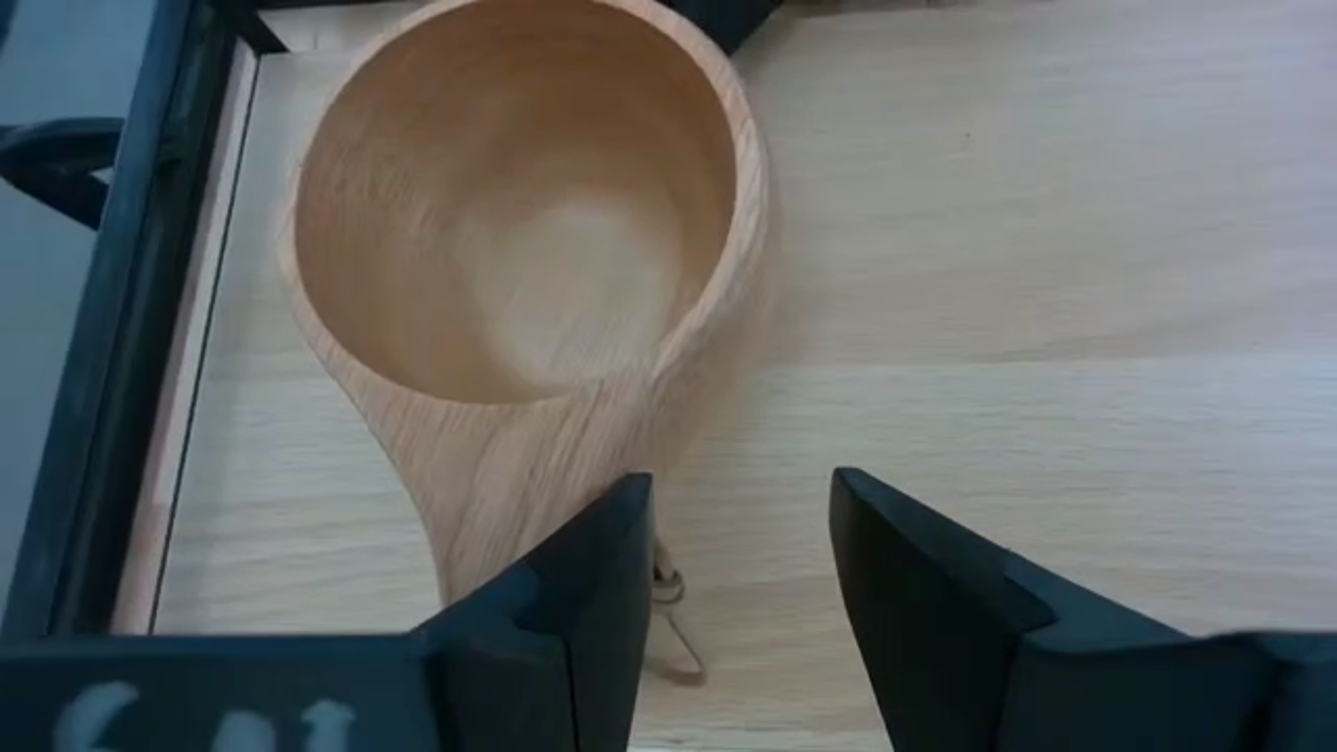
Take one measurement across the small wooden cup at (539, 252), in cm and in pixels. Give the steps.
True size ≈ 8.5 cm
Endpoints: (325, 364), (759, 138)
Size in pixels = √((759 − 325)² + (364 − 138)²) = 489 px
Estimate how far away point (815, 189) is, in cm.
18.3
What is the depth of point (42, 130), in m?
0.337
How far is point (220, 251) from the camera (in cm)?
19.0
